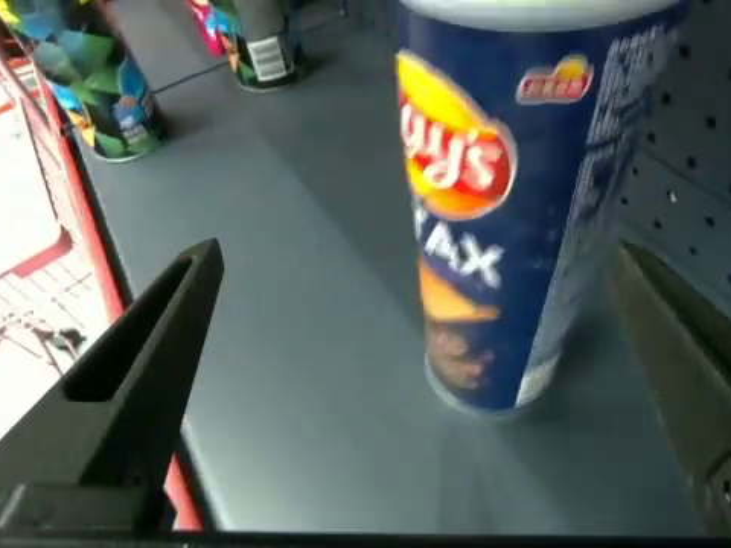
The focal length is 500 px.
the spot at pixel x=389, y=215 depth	0.339m
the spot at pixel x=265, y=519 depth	0.233m
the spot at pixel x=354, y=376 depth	0.271m
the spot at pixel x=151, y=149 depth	0.408m
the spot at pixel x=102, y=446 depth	0.072m
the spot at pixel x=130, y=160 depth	0.403m
